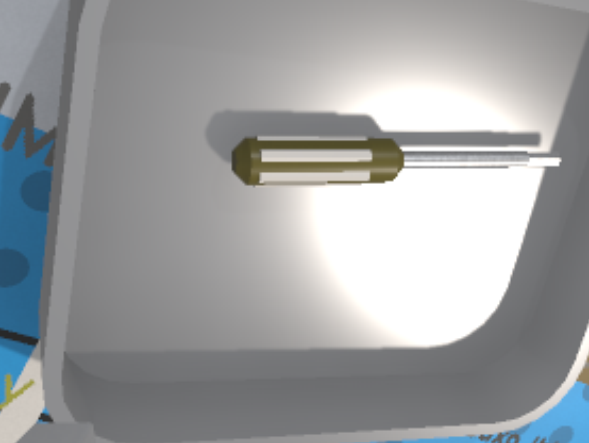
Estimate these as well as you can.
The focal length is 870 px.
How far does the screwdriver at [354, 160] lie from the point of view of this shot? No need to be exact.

Approximately 21 centimetres

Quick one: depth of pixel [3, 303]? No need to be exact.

Approximately 22 centimetres

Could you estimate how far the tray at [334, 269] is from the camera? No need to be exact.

Approximately 23 centimetres

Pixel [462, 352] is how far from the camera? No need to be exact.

Approximately 26 centimetres

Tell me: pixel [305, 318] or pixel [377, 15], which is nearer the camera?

Pixel [377, 15]

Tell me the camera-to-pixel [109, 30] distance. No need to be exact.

Approximately 19 centimetres

